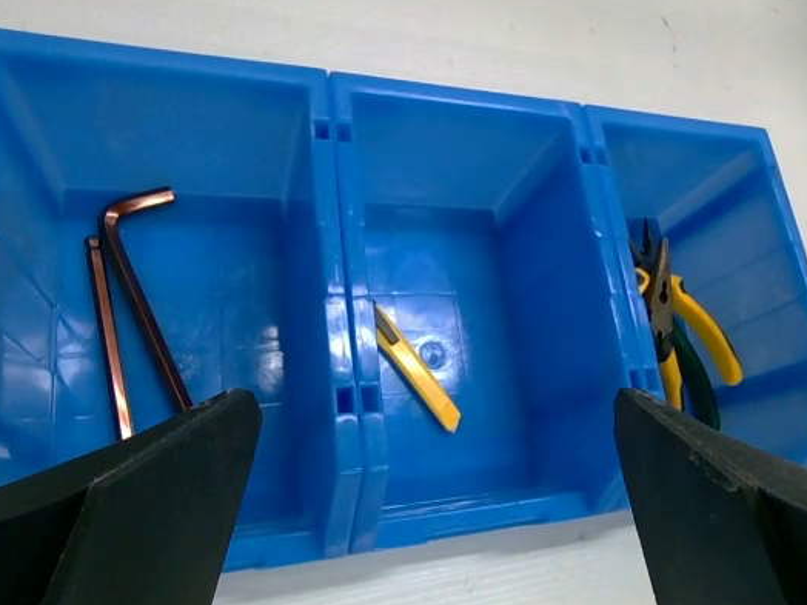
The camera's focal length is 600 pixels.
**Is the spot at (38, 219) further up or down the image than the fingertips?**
Up.

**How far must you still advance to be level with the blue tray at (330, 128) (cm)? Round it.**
18

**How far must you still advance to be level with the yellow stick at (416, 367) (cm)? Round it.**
14

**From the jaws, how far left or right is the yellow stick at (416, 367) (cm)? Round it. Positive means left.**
+2

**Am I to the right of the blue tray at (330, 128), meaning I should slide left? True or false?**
True.

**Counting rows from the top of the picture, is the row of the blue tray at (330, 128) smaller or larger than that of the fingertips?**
Smaller.

